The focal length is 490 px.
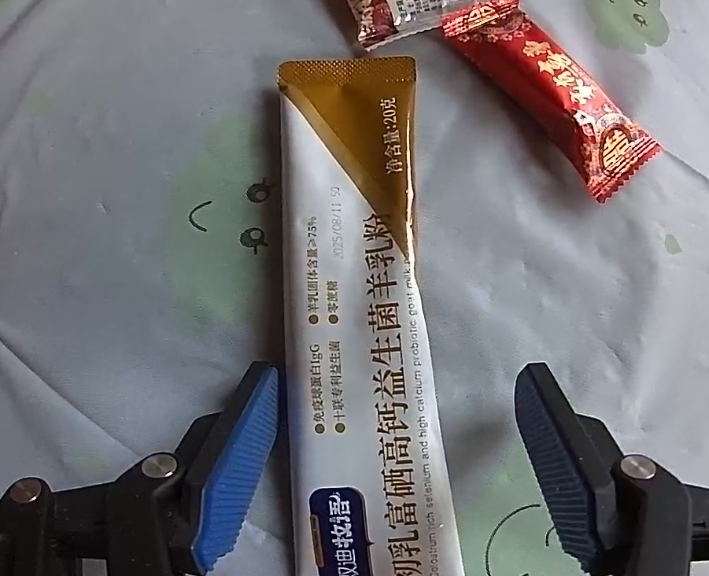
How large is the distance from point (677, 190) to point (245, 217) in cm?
14.8

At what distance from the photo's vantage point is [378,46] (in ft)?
0.499

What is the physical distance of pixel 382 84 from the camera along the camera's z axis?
13.4cm

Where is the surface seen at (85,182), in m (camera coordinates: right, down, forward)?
(-0.088, -0.032, 0.137)

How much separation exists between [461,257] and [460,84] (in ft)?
0.203

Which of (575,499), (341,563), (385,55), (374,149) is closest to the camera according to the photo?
(575,499)

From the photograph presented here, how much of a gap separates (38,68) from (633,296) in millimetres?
232

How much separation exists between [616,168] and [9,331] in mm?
199

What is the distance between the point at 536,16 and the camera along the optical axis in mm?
159

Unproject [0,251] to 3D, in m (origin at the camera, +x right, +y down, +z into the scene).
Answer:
(-0.119, -0.009, 0.130)

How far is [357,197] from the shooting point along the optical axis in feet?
0.413

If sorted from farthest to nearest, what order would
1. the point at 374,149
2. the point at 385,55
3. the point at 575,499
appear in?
1. the point at 385,55
2. the point at 374,149
3. the point at 575,499

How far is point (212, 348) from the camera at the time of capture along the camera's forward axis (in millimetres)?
127

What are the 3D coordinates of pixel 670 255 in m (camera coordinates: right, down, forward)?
(0.105, -0.009, 0.137)

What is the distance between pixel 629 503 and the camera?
0.067m

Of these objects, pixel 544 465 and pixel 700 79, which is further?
pixel 700 79

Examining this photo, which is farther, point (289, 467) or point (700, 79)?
point (700, 79)

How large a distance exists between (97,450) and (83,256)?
0.057 m

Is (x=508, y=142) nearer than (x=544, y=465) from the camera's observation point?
No

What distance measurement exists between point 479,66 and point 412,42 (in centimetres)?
2.5

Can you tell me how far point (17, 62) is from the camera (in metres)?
0.150

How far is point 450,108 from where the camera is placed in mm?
147

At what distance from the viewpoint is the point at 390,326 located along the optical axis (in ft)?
0.387
